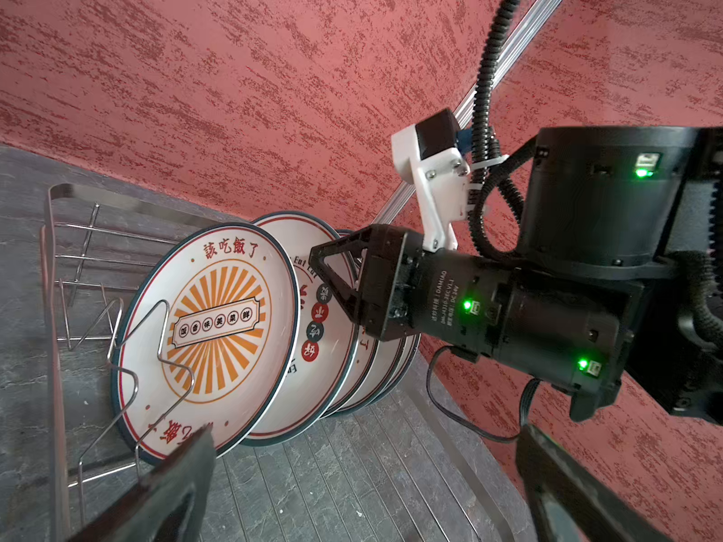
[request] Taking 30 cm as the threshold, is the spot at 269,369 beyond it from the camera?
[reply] No.
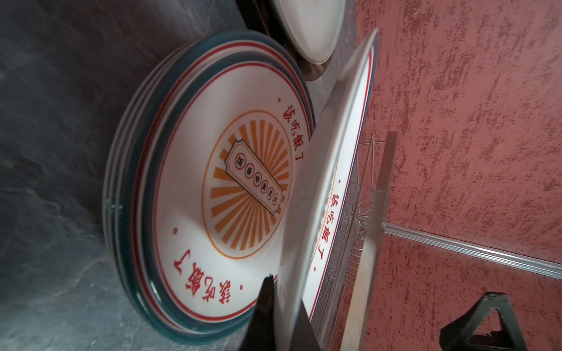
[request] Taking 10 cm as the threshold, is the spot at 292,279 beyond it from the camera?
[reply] No.
